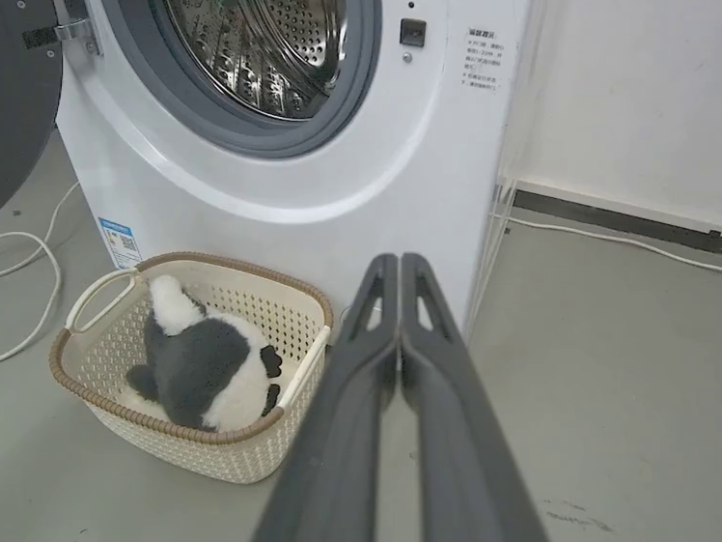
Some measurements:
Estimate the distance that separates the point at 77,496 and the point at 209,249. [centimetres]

33.7 cm

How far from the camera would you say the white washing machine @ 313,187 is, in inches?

21.8 in

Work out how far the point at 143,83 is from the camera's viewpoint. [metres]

0.573 m

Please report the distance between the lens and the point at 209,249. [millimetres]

686 mm

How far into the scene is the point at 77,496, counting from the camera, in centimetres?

58.5 cm

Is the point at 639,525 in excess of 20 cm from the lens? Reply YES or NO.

YES

